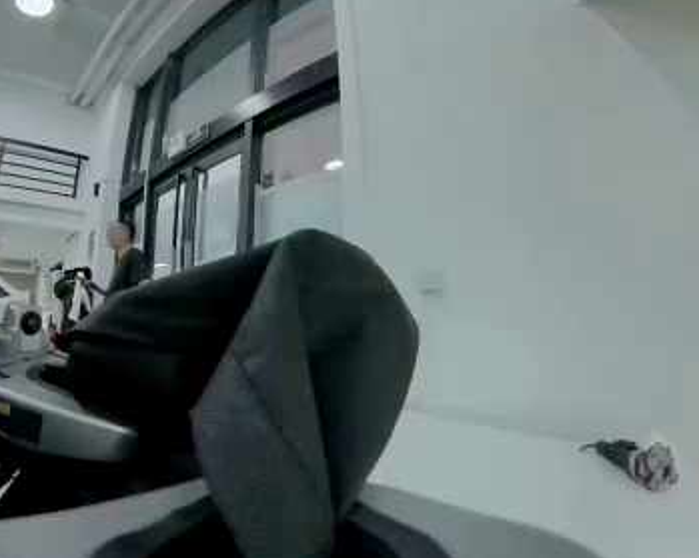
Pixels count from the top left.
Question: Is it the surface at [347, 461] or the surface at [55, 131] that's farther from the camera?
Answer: The surface at [55, 131]

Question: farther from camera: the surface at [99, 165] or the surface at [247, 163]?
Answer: The surface at [99, 165]

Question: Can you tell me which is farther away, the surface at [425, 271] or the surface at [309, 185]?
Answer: The surface at [309, 185]

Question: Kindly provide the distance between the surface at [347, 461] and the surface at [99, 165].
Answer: 15.8 feet

